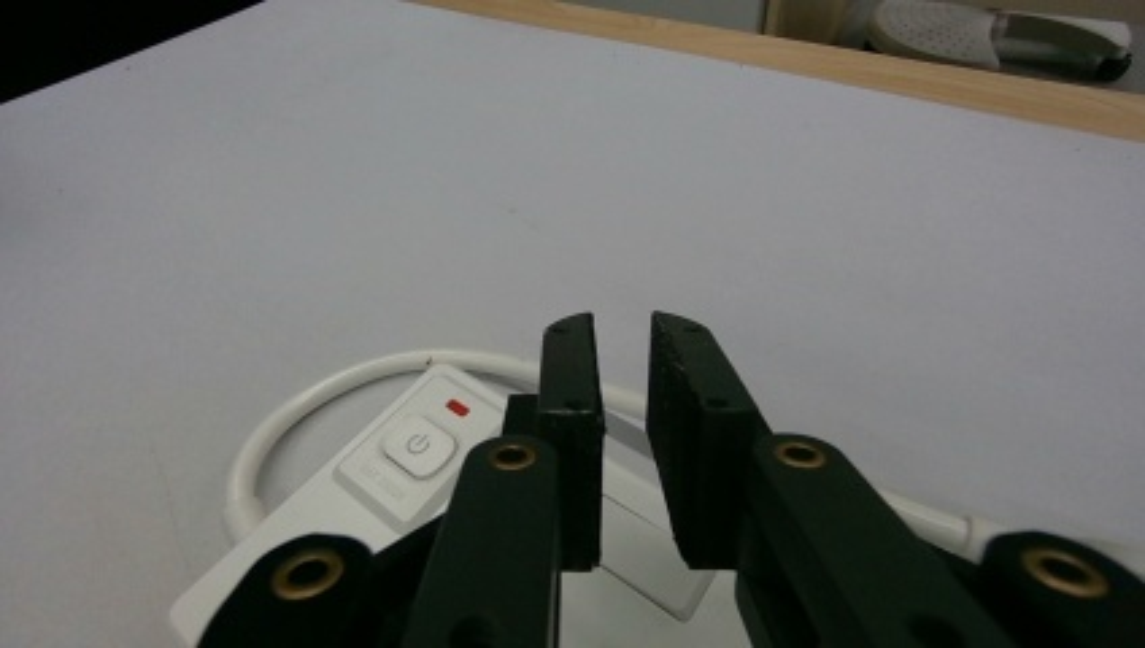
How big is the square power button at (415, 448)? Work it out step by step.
Physical span: about 1.2 cm
Edges: (400, 464), (437, 428)
Span in pixels = sqrt((437 - 400)^2 + (464 - 428)^2) = 52 px
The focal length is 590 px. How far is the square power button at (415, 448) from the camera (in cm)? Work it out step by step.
Distance = focal length * physical span / span in pixels = 590 * 1.2 / 52 = 13.6 cm
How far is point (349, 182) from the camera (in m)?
0.28
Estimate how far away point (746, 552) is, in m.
0.07
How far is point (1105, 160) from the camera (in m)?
0.24
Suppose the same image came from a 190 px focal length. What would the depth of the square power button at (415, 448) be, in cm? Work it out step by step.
Distance = focal length * physical span / span in pixels = 190 * 1.2 / 52 = 4.4 cm
